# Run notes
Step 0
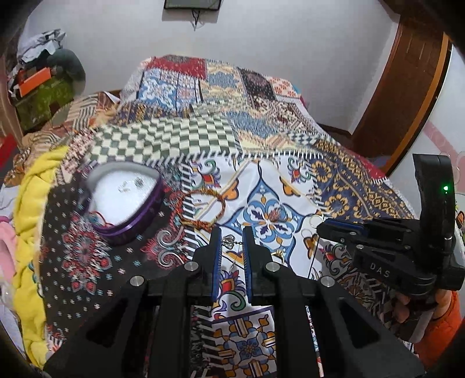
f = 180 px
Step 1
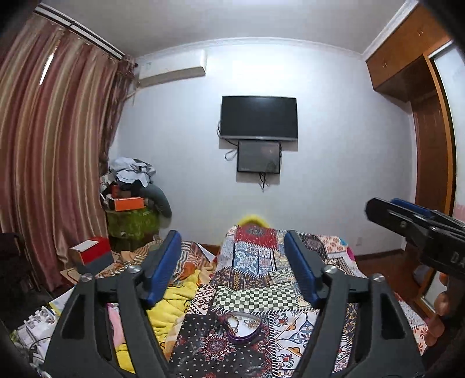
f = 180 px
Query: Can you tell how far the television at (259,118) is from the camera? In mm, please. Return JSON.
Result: {"answer_mm": 1560}
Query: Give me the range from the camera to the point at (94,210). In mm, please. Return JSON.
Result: {"answer_mm": 1338}
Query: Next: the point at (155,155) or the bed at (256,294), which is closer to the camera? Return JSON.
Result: {"answer": "bed at (256,294)"}
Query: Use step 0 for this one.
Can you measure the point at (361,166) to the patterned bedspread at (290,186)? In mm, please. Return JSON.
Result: {"answer_mm": 167}
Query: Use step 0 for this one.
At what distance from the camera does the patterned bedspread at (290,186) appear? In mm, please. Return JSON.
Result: {"answer_mm": 257}
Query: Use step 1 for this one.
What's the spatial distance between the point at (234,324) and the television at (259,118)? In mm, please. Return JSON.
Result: {"answer_mm": 1575}
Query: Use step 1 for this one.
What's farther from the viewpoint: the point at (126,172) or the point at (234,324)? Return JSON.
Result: {"answer": "point at (126,172)"}
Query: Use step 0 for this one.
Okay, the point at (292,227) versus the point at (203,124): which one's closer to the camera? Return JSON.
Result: {"answer": "point at (292,227)"}
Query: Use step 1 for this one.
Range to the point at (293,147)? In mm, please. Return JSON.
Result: {"answer_mm": 1606}
